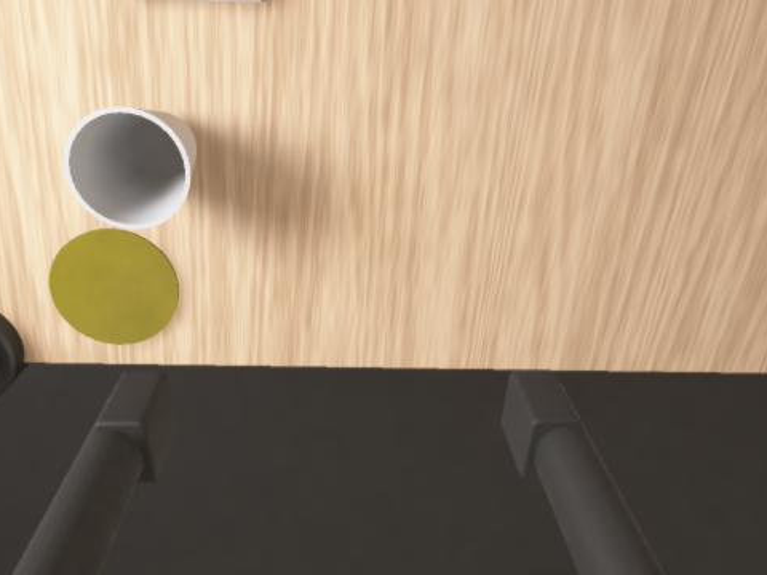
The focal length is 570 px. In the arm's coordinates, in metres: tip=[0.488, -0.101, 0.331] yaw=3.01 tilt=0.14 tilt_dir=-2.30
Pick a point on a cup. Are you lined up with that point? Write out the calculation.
Cup: pixel (130, 165)
Going straight down, the gripper lands at: (304, 159)
Gap right in the image ~ -0.127 m
Gap up in the image ~ 0.000 m
Image right, in the arm's axes = (cos(yaw), sin(yaw)) = (cos(3.01), sin(3.01)) = (-0.991, 0.131)
Image up, in the arm's axes = (-sin(yaw), cos(yaw)) = (-0.131, -0.991)
Move = gap right * image right + gap up * image up = -0.127 * (-0.991, 0.131) + 0.000 * (-0.131, -0.991) = (0.126, -0.017) m
Goal = tip + move = (0.488, -0.101) + (0.126, -0.017) = (0.614, -0.118) m
Length of the move = sqrt(0.126**2 + (-0.017)**2) = 0.127 m
Lined up (within 0.02 m)? 0.127 >= 0.02, so no
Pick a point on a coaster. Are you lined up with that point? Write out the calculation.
Coaster: pixel (114, 286)
Going straight down, the gripper lands at: (304, 159)
Gap right in the image ~ -0.156 m
Gap up in the image ~ -0.099 m
Image right, in the arm's axes = (cos(yaw), sin(yaw)) = (cos(3.01), sin(3.01)) = (-0.991, 0.131)
Image up, in the arm's axes = (-sin(yaw), cos(yaw)) = (-0.131, -0.991)
Move = gap right * image right + gap up * image up = -0.156 * (-0.991, 0.131) + (-0.099) * (-0.131, -0.991) = (0.168, 0.078) m
Goal = tip + move = (0.488, -0.101) + (0.168, 0.078) = (0.656, -0.023) m
Length of the move = sqrt(0.168**2 + 0.078**2) = 0.185 m
Lined up (within 0.02 m)? 0.185 >= 0.02, so no
